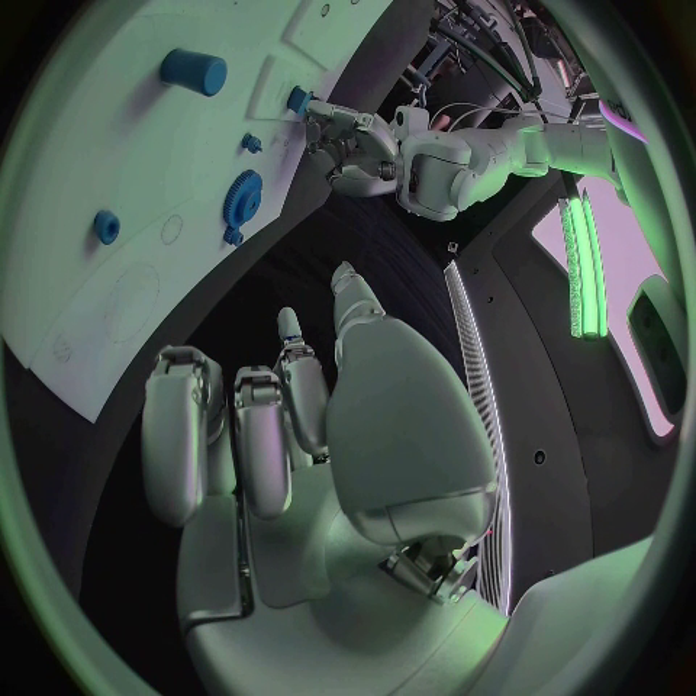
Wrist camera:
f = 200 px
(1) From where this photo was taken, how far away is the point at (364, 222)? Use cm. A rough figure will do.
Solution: About 163cm.
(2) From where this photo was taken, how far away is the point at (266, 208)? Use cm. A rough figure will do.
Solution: About 28cm.
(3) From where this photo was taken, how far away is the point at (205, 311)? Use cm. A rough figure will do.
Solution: About 29cm.
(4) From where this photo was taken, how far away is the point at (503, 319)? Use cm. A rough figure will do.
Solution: About 142cm.
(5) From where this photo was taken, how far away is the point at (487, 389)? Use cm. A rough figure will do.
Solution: About 130cm.
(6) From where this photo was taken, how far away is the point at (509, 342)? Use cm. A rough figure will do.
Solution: About 129cm.
